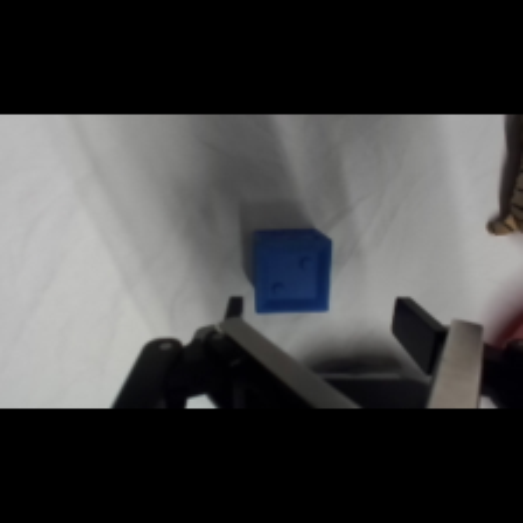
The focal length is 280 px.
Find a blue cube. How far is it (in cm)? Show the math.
Pixel: (290, 267)
Endpoints: (255, 270), (330, 270)
Apparent size = 330 - 255 = 75 px
Actual size ≈ 5.6 cm
Distance from the camera = focal length * actual size / apparent size = 280 * 5.6 / 75 = 20.9 cm
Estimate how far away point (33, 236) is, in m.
0.236
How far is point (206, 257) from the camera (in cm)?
24.9
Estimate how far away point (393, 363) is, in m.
0.286
